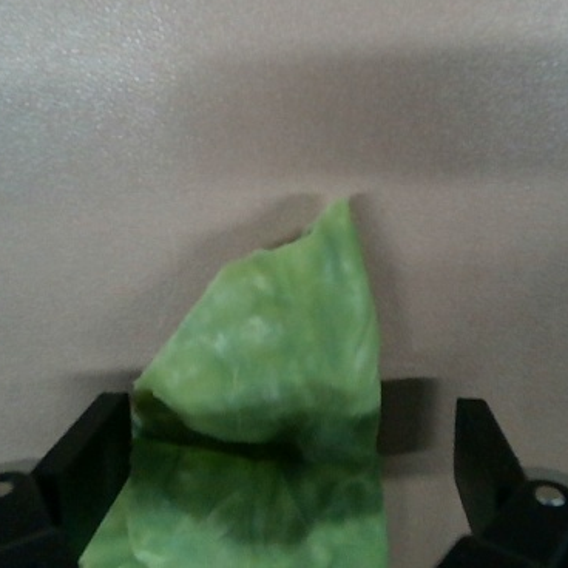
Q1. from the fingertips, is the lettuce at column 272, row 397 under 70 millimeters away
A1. yes

